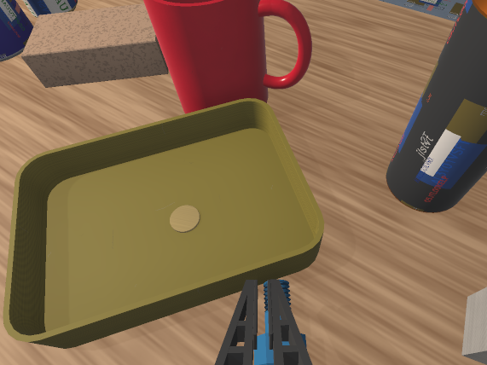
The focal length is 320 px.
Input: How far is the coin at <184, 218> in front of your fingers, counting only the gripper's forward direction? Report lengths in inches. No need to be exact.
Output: About 3 in along the axis.
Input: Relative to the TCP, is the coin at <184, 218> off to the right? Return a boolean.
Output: false
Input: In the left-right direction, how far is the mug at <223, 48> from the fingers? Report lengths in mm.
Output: Approximately 24 mm left.
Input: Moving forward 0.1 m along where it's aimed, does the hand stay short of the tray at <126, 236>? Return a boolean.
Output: false
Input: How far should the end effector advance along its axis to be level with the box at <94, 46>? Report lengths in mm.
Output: 187 mm more.
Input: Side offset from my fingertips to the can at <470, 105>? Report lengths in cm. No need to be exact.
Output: About 9 cm right, I think.
